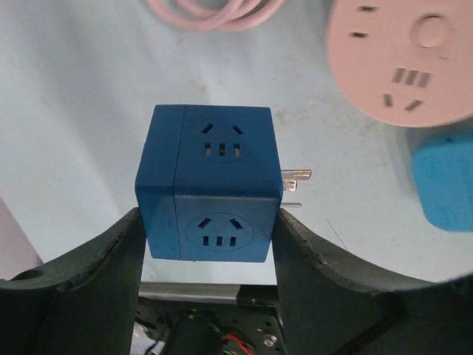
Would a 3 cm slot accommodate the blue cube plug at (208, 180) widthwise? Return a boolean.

False

